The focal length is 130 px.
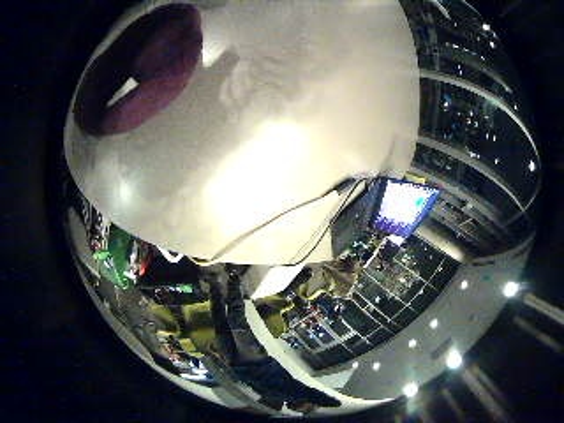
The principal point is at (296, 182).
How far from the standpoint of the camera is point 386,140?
0.366m

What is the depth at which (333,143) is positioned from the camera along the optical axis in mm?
221

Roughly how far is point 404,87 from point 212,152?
579 millimetres

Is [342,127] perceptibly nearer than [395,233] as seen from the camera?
Yes

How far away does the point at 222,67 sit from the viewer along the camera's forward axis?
87mm

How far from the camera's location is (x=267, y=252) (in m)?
0.236

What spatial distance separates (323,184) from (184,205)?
0.729 ft

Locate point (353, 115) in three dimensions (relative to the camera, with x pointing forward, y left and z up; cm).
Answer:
(22.2, -10.1, 11.3)

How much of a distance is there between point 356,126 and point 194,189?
0.283m

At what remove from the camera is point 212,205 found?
0.451 feet

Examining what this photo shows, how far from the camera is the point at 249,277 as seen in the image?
1.098 meters

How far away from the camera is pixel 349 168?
287 millimetres

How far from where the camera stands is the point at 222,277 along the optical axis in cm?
101.5

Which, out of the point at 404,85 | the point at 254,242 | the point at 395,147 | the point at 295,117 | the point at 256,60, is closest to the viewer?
the point at 256,60

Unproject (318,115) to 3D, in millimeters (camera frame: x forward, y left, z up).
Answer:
(176, -27, 86)

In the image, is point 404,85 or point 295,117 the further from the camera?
point 404,85

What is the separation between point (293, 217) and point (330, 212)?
4.75 inches

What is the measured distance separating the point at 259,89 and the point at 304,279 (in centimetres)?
277.8

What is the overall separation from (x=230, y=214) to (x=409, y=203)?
1.848 ft

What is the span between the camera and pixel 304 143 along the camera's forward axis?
18.3 centimetres

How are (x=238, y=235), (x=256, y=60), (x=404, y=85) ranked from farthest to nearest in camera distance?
(x=404, y=85) → (x=238, y=235) → (x=256, y=60)

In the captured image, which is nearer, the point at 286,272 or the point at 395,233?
the point at 395,233

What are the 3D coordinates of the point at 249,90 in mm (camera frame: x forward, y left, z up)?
(112, 50, 85)
